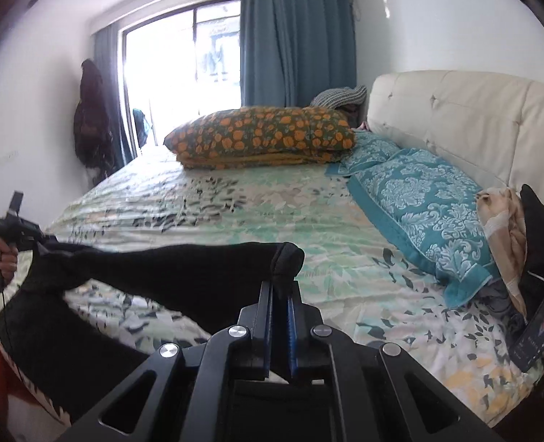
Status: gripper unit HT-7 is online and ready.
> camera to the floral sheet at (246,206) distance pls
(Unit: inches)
Its depth is about 29.2 inches.
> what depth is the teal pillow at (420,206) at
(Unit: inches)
The depth is 18.2 inches.
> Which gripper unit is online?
HT-7
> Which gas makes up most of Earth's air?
Nitrogen
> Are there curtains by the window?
Yes, blue-grey curtains.
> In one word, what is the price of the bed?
Unknown
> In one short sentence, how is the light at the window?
The window is very bright and overexposed.
